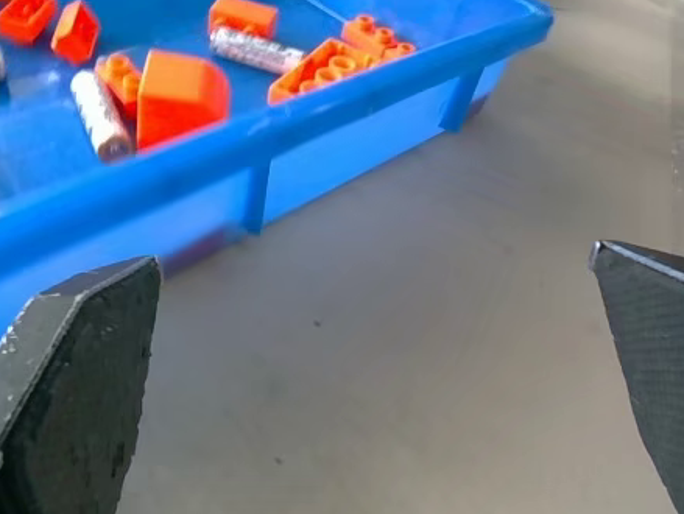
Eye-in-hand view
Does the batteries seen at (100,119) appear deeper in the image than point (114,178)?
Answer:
Yes
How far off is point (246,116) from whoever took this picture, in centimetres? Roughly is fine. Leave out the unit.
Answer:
17
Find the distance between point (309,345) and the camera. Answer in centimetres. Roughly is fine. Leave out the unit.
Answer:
19
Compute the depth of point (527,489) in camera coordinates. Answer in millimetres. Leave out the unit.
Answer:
174
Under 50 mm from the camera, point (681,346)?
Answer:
No
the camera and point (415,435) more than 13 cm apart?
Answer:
Yes
